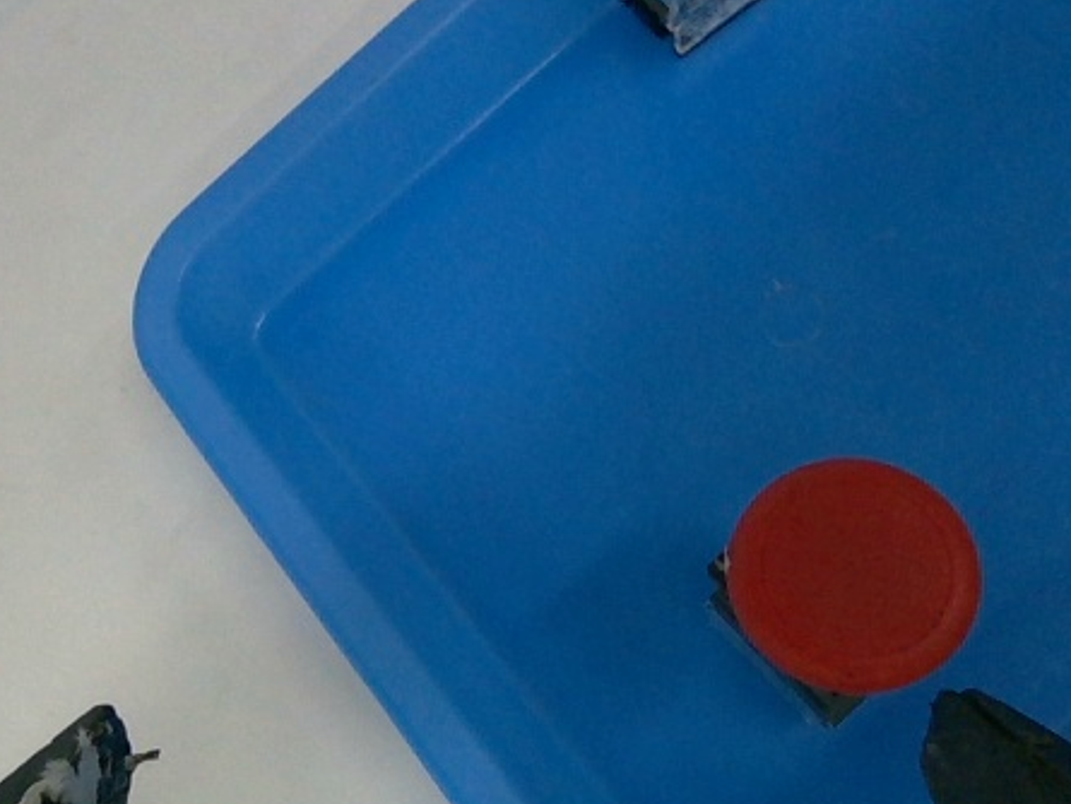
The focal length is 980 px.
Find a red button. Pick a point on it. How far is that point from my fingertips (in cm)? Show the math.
Where the fingertips would meet: at (535, 736), depth ≈ 10.0 cm
Red button: at (855, 574), depth ≈ 15.2 cm
Forward = object depth - fingertip depth = 15.2 - 10.0 = 5.2 cm
Right of the fingertips ≈ 5.5 cm
Down from the fingertips ≈ -1.4 cm
Straight-line distance = √(forward² + right² + down²) = √(5.2² + 5.5² + (-1.4)²) = 7.7 cm
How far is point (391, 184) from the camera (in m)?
0.279
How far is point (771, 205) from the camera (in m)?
0.250
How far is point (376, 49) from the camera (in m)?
0.263
